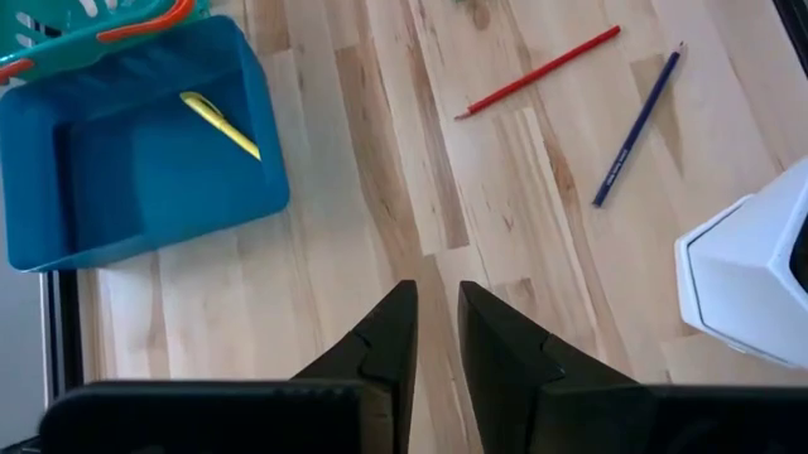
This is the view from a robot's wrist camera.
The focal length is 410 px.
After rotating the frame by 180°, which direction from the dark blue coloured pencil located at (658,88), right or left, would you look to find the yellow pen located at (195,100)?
Right.

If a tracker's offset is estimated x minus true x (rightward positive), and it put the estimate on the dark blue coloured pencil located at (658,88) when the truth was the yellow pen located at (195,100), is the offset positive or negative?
Positive.

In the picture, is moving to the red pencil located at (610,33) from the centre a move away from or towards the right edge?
Towards.

